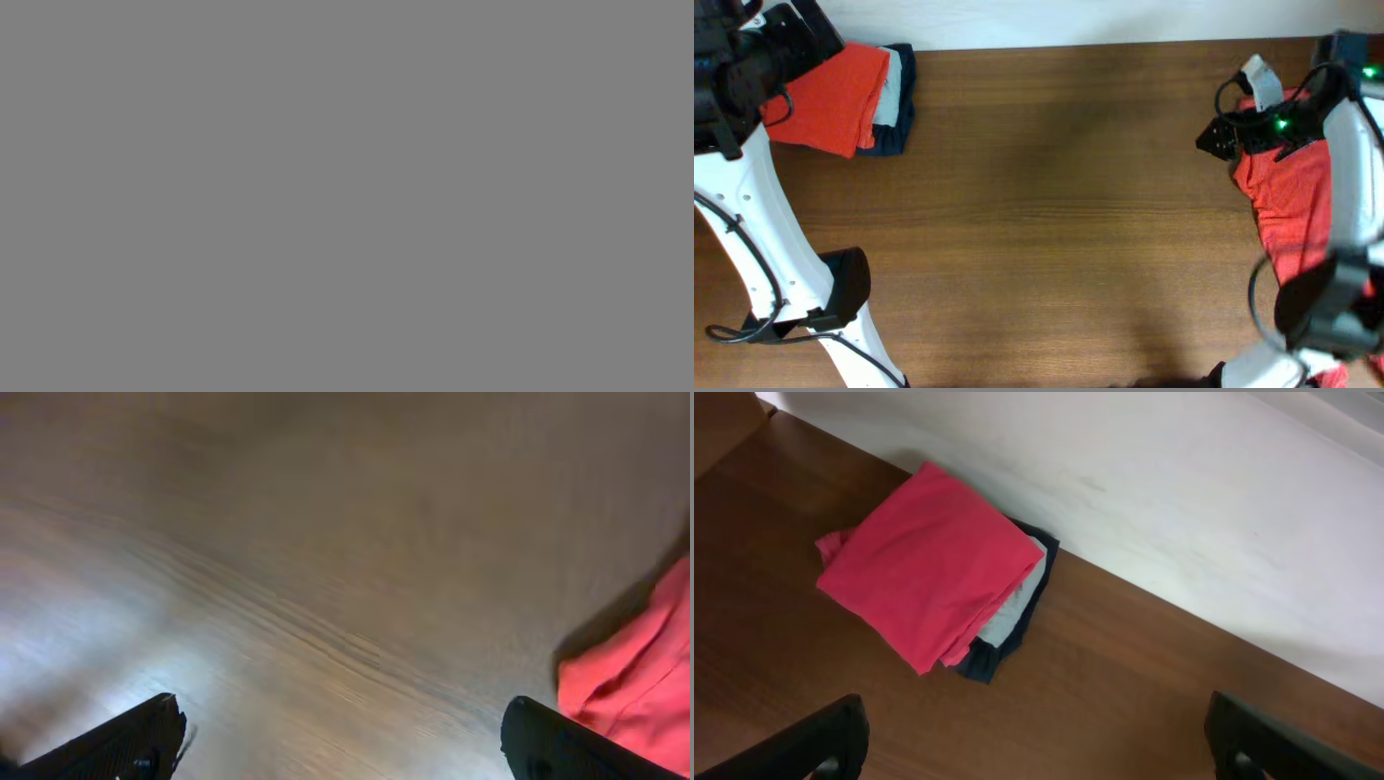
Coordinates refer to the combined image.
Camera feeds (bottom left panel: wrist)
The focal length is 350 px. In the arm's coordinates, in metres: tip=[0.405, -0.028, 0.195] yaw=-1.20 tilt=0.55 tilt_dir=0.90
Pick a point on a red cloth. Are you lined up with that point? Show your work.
Red cloth: at (644, 681)
Going straight down, the gripper lands at: (415, 635)
Offset right in the picture ≈ 0.152 m
Offset up in the picture ≈ -0.021 m
Picture right, in the arm's axes = (cos(yaw), sin(yaw)) = (cos(-1.20), sin(-1.20)) = (0.362, -0.932)
Picture up, in the arm's axes = (-sin(yaw), cos(yaw)) = (0.932, 0.362)
Move = offset right * picture right + offset up * picture up = 0.152 * (0.362, -0.932) + (-0.021) * (0.932, 0.362) = (0.035, -0.149) m
Target = tip + move = (0.405, -0.028) + (0.035, -0.149) = (0.440, -0.177) m
Length of the move = sqrt(0.035^2 + (-0.149)^2) = 0.153 m
Lined up (within 0.02 m)? 0.153 >= 0.02, so no
